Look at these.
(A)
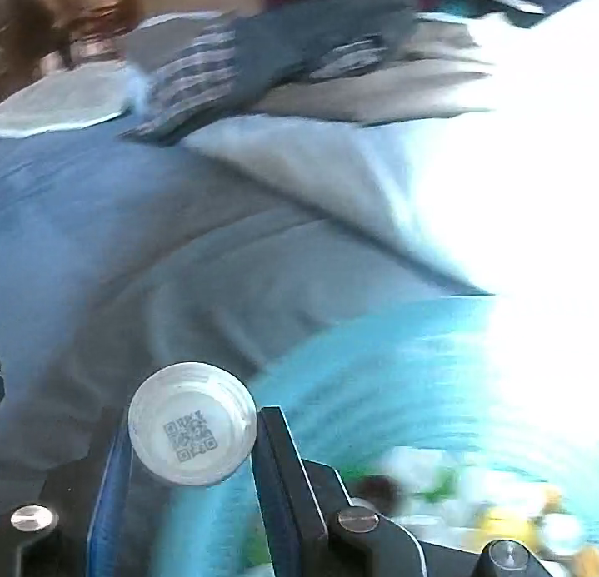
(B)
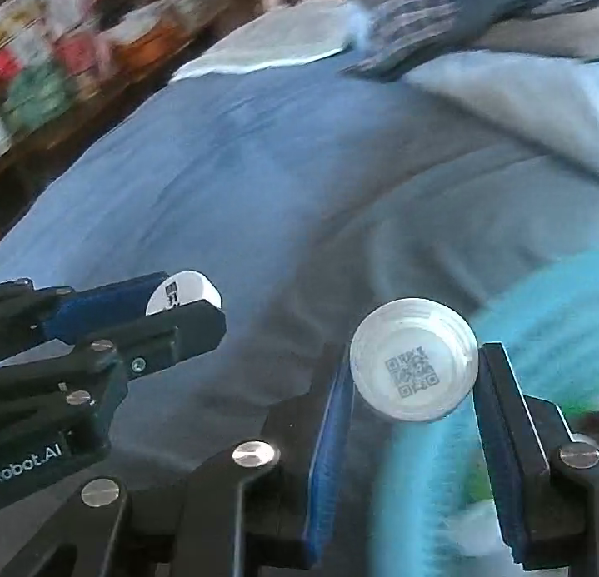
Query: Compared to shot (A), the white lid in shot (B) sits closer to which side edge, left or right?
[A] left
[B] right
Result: B
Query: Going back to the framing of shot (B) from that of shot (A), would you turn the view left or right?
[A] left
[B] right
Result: A
